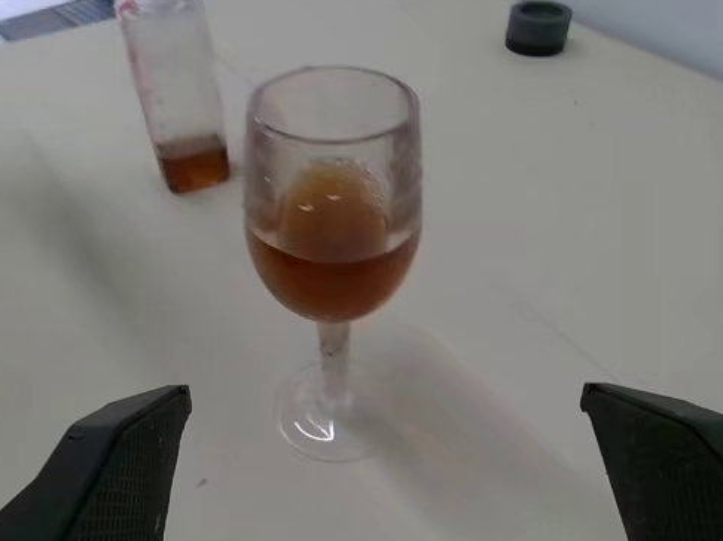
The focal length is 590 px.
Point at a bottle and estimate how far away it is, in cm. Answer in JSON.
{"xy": [174, 103], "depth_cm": 42.6}
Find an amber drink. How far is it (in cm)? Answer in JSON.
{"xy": [332, 266], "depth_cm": 21.0}
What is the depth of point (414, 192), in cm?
23.9
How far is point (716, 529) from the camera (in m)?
0.07
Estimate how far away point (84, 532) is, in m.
0.06
